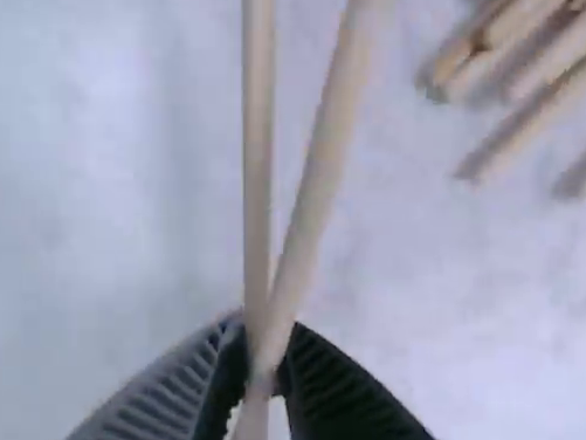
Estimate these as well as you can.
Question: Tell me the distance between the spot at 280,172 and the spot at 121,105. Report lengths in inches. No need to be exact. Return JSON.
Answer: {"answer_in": 2}

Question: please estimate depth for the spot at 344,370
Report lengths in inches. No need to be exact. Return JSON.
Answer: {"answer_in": 4}

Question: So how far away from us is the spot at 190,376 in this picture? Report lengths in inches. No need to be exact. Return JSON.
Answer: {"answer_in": 4}

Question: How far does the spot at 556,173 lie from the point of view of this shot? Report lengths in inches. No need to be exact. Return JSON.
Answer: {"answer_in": 5}

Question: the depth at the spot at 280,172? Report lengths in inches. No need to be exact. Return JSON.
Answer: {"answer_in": 6}

